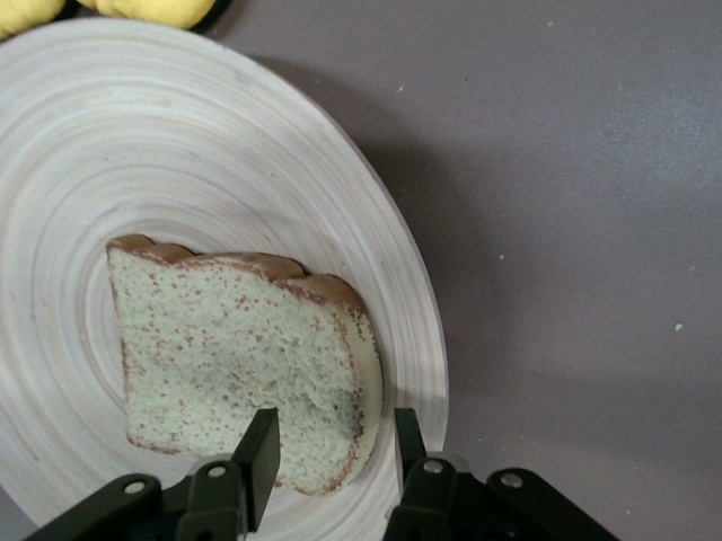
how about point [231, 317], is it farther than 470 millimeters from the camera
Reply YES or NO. NO.
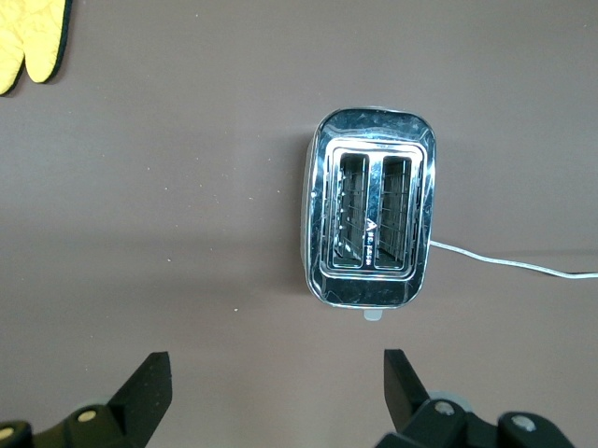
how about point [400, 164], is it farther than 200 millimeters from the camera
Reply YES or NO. YES.
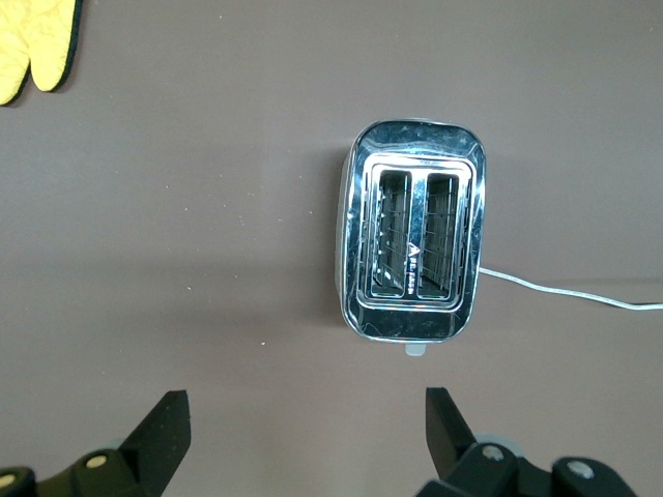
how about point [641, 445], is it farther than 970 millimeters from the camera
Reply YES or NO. NO.
